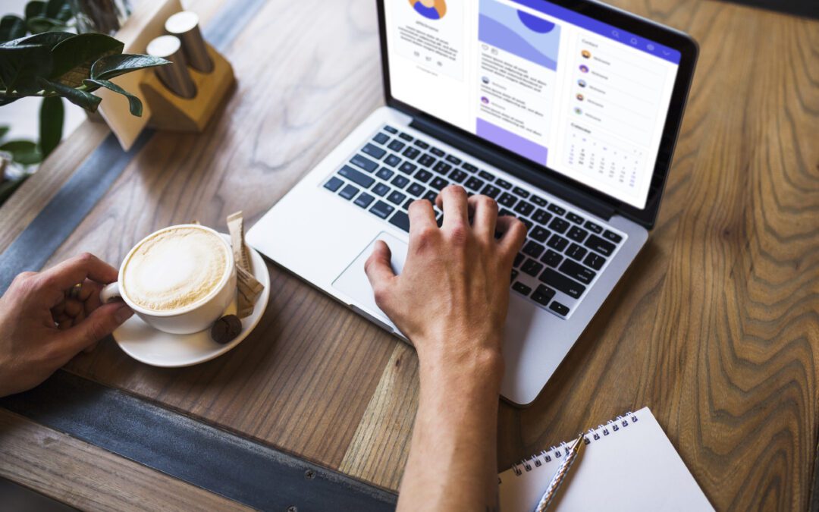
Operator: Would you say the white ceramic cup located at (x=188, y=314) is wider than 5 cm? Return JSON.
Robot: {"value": true}
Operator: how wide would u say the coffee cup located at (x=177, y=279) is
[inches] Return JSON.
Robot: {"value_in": 3.7}
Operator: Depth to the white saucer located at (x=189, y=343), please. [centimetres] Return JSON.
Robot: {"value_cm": 85.8}
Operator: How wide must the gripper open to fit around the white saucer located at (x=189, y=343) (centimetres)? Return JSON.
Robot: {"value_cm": 13.4}
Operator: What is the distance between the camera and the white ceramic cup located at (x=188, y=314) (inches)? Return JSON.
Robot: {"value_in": 32.3}
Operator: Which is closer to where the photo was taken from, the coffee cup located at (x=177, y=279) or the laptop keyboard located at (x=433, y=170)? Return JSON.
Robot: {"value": "coffee cup"}
